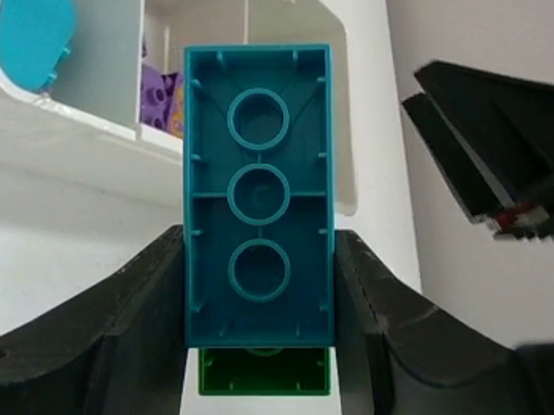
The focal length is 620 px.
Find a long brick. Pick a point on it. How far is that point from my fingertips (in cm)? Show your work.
Where the fingertips would meet: at (271, 240), depth ≈ 14.9 cm
Long brick: at (260, 196), depth ≈ 13.7 cm
Ahead = object depth - fingertip depth = 13.7 - 14.9 = -1.2 cm
Right of the fingertips ≈ -0.2 cm
Down from the fingertips ≈ -1.1 cm
Straight-line distance = √(ahead² + right² + down²) = √((-1.2)² + (-0.2)² + (-1.1)²) = 1.6 cm
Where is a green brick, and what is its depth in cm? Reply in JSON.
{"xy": [263, 372], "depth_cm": 14.3}
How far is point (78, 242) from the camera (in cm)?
32.1
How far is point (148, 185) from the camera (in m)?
0.320
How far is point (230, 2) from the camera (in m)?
0.373
